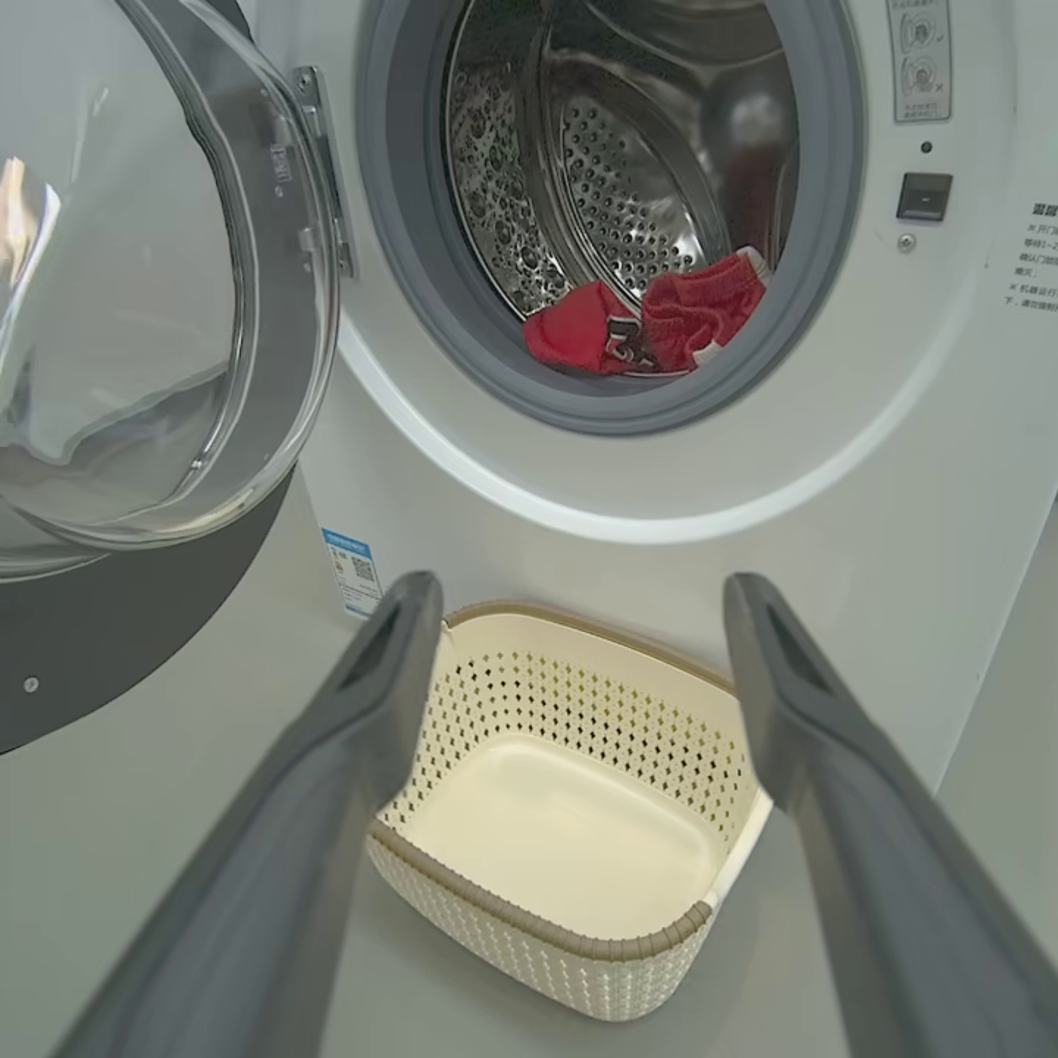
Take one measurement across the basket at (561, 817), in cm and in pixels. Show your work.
Actual size ~ 22.4 cm
Opposite edges: (494, 966), (641, 642)
Size in pixels = sqrt((641 - 494)**2 + (966 - 642)**2) = 356 px
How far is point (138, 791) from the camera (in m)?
0.588
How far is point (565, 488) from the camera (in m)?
0.515
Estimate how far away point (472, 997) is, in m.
0.447
